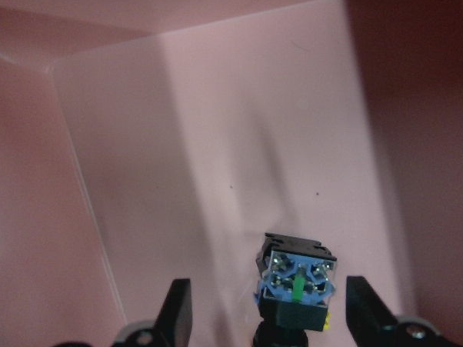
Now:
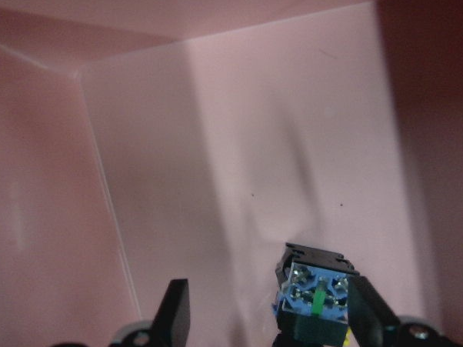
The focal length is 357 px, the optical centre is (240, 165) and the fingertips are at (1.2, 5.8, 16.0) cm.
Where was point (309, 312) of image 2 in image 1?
[290, 299]
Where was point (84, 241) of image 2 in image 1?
[63, 240]
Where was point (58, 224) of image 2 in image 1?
[36, 223]
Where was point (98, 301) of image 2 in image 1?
[81, 300]
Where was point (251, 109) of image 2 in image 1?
[227, 102]
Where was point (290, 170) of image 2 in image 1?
[266, 162]
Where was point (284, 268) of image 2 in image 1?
[264, 257]
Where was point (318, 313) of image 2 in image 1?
[298, 298]
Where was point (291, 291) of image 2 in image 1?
[271, 279]
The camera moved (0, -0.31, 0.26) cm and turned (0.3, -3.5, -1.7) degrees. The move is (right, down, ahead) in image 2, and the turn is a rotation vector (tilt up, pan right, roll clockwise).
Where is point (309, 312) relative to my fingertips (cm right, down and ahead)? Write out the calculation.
Match in image 1: (290, 299)
Lens distortion: small
Without the rotation = (290, 299) rotated by (-0.3, 3.5, 1.7) degrees = (308, 304)
Parallax in y = 304 - 312 = -8 px, too small to triangulate
Depth ≈ 16.9 cm
Right of the camera = (x - centre x) * depth / focal length = (309 - 240) * 16.9 / 357 = 3.3 cm
Down from the camera = (y - centre y) * depth / focal length = (312 - 165) * 16.9 / 357 = 7.0 cm
Offset = (right, down, depth) - fingertips = (3.3, 7.0, 16.9) - (1.2, 5.8, 16.0) = (2.1, 1.2, 0.9) cm
Would the fingertips close on that exact spot? maybe
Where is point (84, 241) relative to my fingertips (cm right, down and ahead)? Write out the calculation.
Match in image 1: (63, 240)
Lens distortion: small
Without the rotation = (63, 240) rotated by (-0.3, 3.5, 1.7) degrees = (87, 235)
Parallax in y = 235 - 241 = -6 px, too small to triangulate
Depth ≈ 16.8 cm
Right of the camera = (x - centre x) * depth / focal length = (84 - 240) * 16.8 / 357 = -7.3 cm
Down from the camera = (y - centre y) * depth / focal length = (241 - 165) * 16.8 / 357 = 3.6 cm
Offset = (right, down, depth) - fingertips = (-7.3, 3.6, 16.8) - (1.2, 5.8, 16.0) = (-8.5, -2.2, 0.8) cm
Would the fingertips close on that exact spot? no
